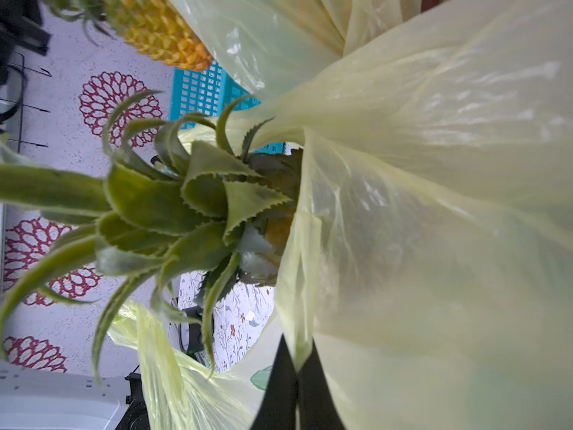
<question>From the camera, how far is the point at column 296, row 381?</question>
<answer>Estimated at 7.1 centimetres.</answer>
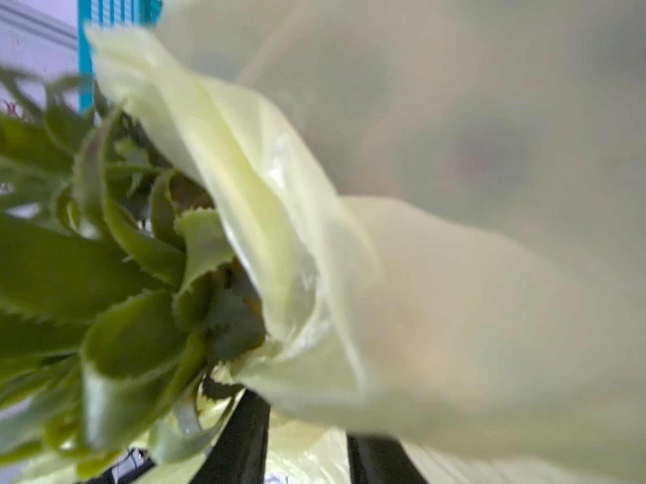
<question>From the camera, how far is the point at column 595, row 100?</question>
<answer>Estimated at 13.5 centimetres.</answer>
